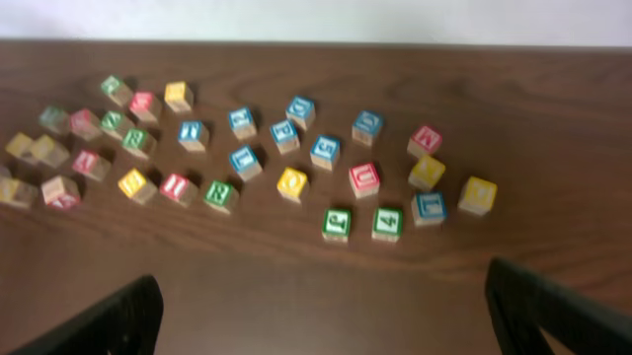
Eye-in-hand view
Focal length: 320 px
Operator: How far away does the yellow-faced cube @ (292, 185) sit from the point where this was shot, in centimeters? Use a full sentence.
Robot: From the lens, the yellow-faced cube @ (292, 185) is about 39.9cm away.
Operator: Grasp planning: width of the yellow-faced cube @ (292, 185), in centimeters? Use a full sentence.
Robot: Side to side, the width of the yellow-faced cube @ (292, 185) is about 3.6cm.
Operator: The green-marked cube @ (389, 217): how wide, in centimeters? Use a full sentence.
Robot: The physical width of the green-marked cube @ (389, 217) comes out to 3.3cm.
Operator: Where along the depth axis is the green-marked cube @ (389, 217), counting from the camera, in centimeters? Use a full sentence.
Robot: In this image, the depth of the green-marked cube @ (389, 217) is roughly 36.9cm.
